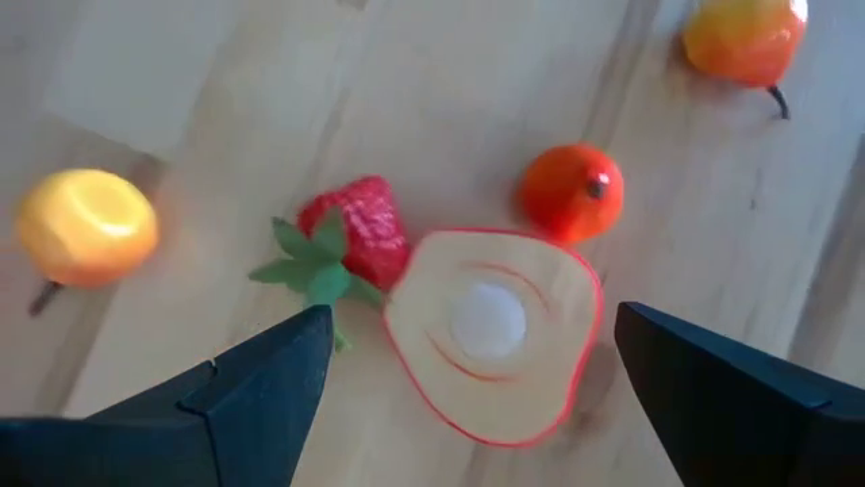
- Sweeping sideways from the photo's centre, which direction gets you to the small orange fruit at <85, 218> before you hit the edge, right or left?
- Left
- If the small orange fruit at <85, 218> were reflected across the gripper in the camera view, which side of the gripper would it end up on, right or left?
- Right
- Rotate this image 180 degrees: would the red-rimmed fruit slice at <493, 309> then appear lower than the small orange fruit at <85, 218>?
- No
- Suppose the photo is turned upside down. Does the small orange fruit at <85, 218> end up nearer the top than the red-rimmed fruit slice at <493, 309>?
- No
